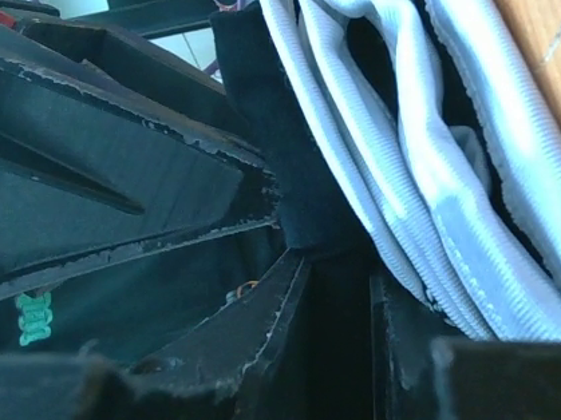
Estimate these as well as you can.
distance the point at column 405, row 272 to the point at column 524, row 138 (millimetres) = 36
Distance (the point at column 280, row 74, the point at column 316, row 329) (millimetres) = 50
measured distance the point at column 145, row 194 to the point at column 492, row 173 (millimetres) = 87
